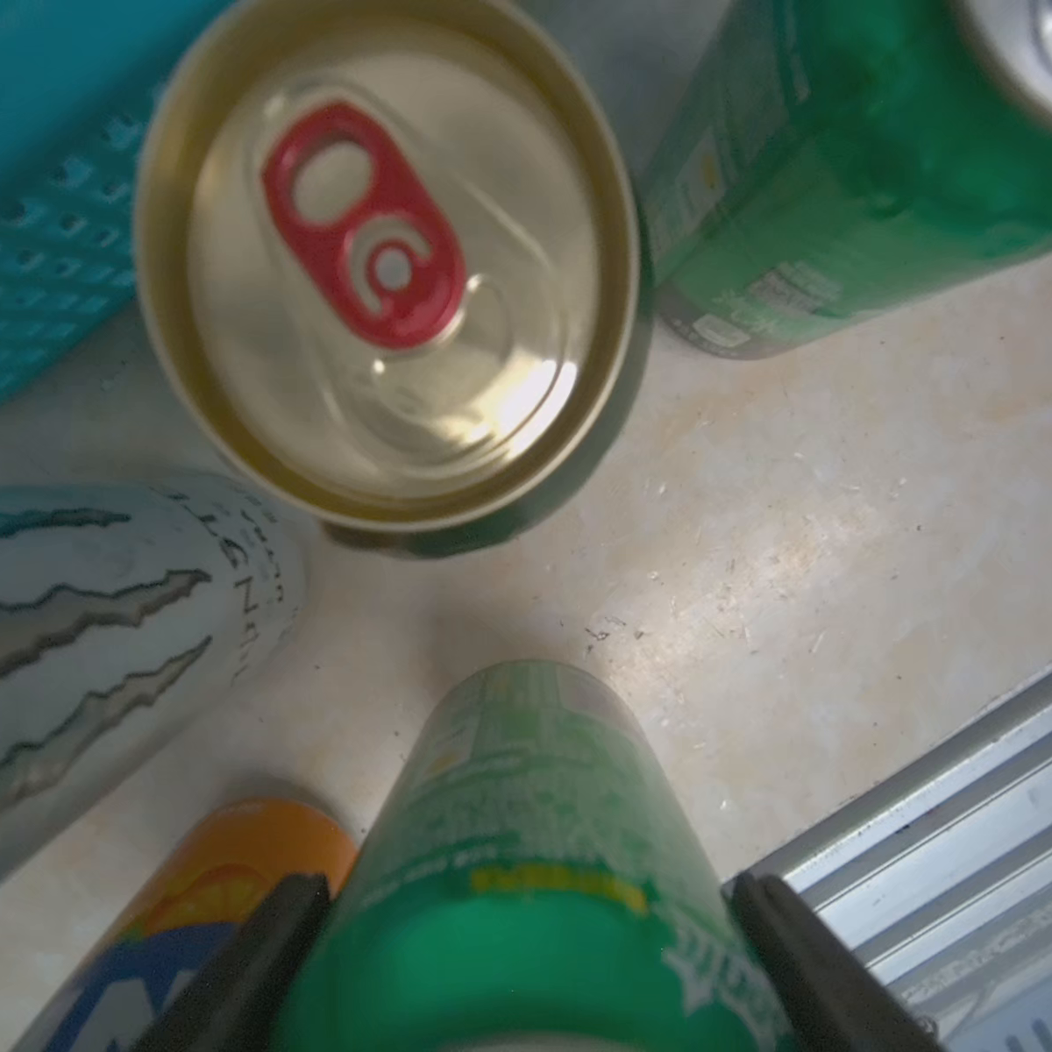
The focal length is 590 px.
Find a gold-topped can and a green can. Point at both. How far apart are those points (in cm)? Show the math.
Gold-topped can: pixel (396, 275), depth ≈ 6.4 cm
Green can: pixel (892, 147), depth ≈ 7.4 cm
Difference across the image ≈ 6.3 cm
Depth difference = 7.4 - 6.4 = 1.0 cm
Distance = √(difference across the image² + depth difference²) = √(6.3² + 1.0²) = 6.4 cm
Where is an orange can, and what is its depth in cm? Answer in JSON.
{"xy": [267, 838], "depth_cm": 16.8}
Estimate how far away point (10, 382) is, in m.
0.16
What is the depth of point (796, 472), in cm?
18.2
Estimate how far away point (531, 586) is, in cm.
18.4
